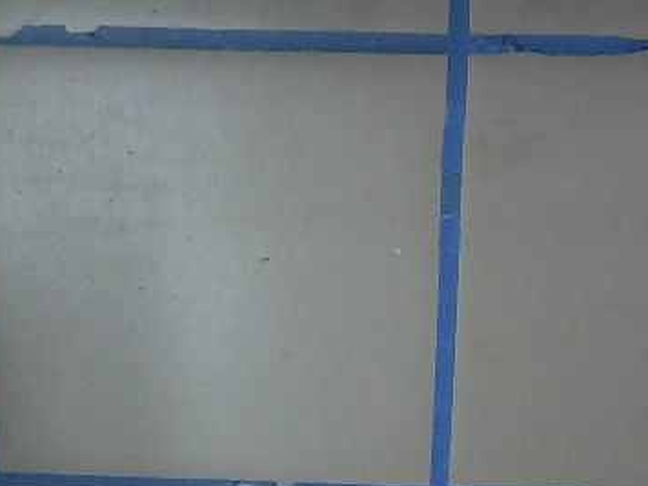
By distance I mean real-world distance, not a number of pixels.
[INFO] the spot at column 192, row 91 distance from the spot at column 195, row 472: 20.7 centimetres.
[INFO] measured depth of the spot at column 334, row 130: 41.9 centimetres.
[INFO] the spot at column 195, row 472-the spot at column 559, row 153 closer to camera: The spot at column 559, row 153.
